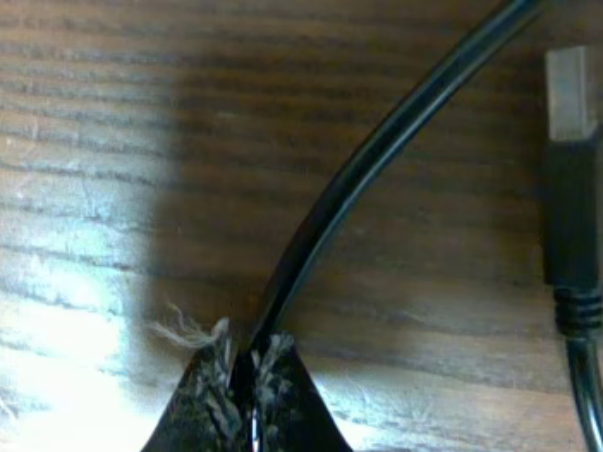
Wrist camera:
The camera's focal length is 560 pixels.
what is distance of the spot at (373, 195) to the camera approximately 9.5 centimetres
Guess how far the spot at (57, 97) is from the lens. approximately 9.0 centimetres
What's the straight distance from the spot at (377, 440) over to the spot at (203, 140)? approximately 6.4 centimetres
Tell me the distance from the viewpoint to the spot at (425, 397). approximately 10.6 centimetres
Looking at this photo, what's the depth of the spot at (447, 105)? approximately 9.1 centimetres
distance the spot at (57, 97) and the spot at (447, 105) approximately 6.5 centimetres
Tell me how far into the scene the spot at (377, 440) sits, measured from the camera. approximately 10.8 centimetres
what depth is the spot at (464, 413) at approximately 10.7 centimetres
